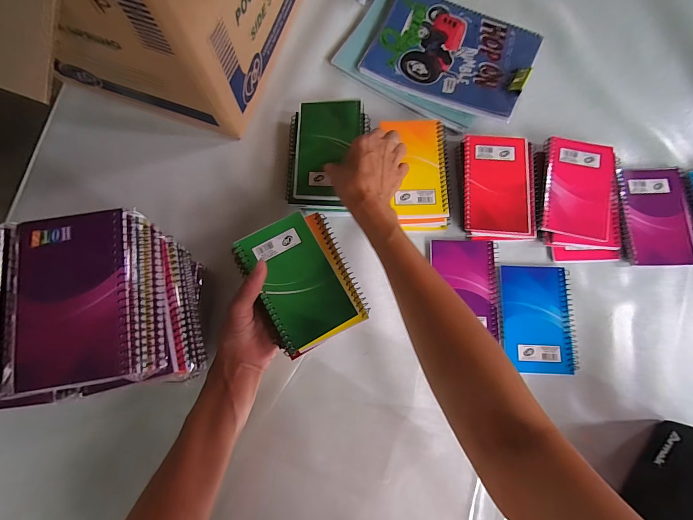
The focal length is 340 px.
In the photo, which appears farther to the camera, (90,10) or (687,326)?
(687,326)

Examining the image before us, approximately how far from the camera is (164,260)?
1.048 feet

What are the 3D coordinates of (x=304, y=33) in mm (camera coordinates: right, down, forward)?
(-64, -342, 509)

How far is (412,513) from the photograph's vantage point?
383mm

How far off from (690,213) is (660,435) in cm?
28.3

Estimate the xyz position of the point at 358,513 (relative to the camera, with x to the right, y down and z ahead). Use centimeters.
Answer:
(1.3, 28.7, 38.0)

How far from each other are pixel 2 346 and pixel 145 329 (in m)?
0.097

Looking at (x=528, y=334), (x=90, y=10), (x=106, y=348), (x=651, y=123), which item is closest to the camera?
(x=106, y=348)

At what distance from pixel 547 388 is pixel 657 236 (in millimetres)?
241

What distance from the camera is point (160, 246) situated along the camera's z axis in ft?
1.036

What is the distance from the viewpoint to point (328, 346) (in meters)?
0.409

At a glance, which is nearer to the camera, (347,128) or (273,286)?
(273,286)

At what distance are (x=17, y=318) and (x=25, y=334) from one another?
1.3 cm

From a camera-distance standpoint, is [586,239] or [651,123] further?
[651,123]

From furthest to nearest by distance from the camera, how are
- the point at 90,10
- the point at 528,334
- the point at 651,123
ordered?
the point at 651,123, the point at 528,334, the point at 90,10

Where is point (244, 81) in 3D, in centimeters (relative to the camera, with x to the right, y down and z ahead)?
(-12.9, -22.6, 42.6)

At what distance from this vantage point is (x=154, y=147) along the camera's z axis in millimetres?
492

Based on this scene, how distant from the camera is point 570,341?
409 mm

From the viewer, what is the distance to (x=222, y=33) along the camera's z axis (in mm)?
349

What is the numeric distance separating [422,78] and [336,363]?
40.2cm

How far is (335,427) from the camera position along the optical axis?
39.2 cm

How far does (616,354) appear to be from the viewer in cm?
40.7

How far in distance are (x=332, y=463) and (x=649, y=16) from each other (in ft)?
2.561
